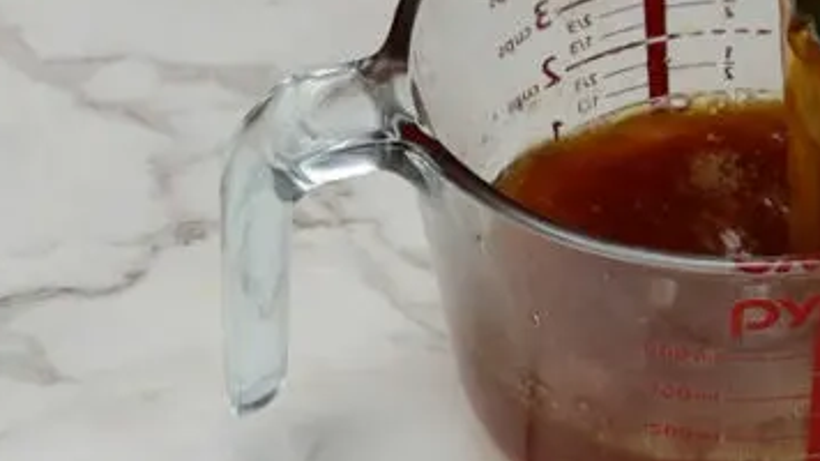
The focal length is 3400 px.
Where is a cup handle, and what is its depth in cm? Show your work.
Position in the image: (272, 187)
Edges: (231, 406), (358, 61)
Span in pixels = sqrt((358 - 231)^2 + (406 - 61)^2) = 368 px
Real span ≈ 7.8 cm
Distance = focal length * real span / span in pixels = 3400 * 7.8 / 368 = 72.1 cm
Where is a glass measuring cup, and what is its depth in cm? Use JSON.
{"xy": [627, 321], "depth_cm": 70.7}
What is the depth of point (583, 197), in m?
0.78
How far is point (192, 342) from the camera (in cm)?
79.5
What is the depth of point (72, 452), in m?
0.77
